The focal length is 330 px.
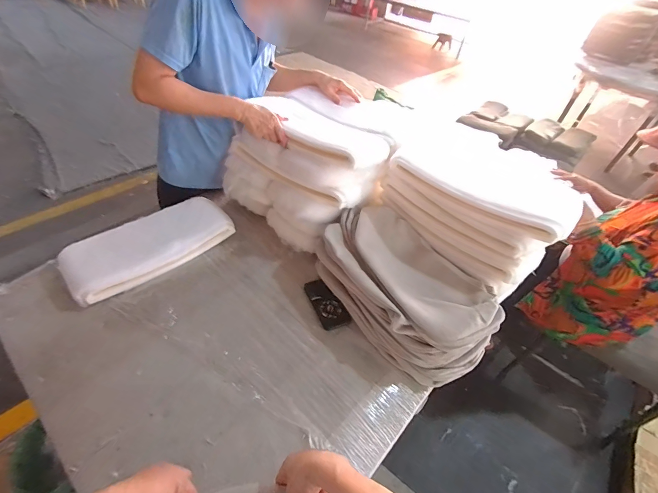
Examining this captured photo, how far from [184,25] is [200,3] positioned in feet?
0.202

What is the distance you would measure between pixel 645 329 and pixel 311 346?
123.7 cm

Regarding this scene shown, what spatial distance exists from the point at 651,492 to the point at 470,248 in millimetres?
1261

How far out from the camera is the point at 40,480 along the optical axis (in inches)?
26.60

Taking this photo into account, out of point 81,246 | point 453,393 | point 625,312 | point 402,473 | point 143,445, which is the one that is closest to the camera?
point 143,445

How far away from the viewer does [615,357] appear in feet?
4.495

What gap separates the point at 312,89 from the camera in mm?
1224

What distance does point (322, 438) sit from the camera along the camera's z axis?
0.679 metres

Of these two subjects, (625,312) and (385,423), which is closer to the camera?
(385,423)

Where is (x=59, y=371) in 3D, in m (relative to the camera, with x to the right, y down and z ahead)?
(-0.609, 0.282, 0.699)

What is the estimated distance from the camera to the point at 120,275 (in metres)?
0.856

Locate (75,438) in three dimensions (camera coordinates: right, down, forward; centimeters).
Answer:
(-50.5, 38.4, 61.4)

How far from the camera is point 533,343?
4.998 feet

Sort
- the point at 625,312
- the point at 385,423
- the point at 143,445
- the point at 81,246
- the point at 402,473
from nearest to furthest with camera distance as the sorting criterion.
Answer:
the point at 143,445, the point at 385,423, the point at 81,246, the point at 625,312, the point at 402,473

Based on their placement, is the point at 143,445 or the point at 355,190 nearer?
the point at 143,445

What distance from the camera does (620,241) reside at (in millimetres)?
1169

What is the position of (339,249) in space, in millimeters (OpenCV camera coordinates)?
(24, 10, 881)

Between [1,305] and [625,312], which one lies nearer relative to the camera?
[1,305]

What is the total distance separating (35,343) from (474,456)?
159.7 centimetres

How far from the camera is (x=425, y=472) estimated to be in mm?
1350

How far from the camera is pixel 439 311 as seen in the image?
77.2cm

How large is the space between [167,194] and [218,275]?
0.752 metres

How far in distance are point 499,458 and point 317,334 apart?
111.5cm
